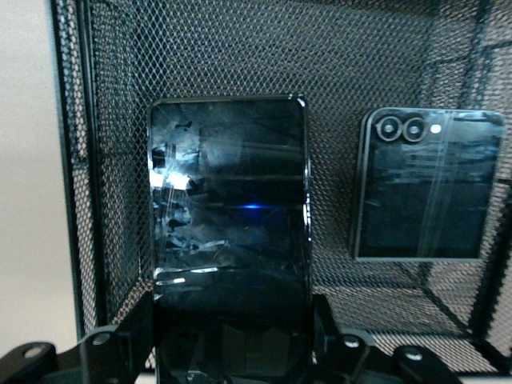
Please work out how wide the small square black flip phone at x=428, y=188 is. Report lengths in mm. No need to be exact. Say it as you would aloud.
seventy-two millimetres
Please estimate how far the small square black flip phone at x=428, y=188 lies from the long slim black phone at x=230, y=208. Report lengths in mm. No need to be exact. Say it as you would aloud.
one hundred five millimetres
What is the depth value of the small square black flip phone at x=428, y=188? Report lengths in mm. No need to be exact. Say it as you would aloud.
one hundred sixty millimetres
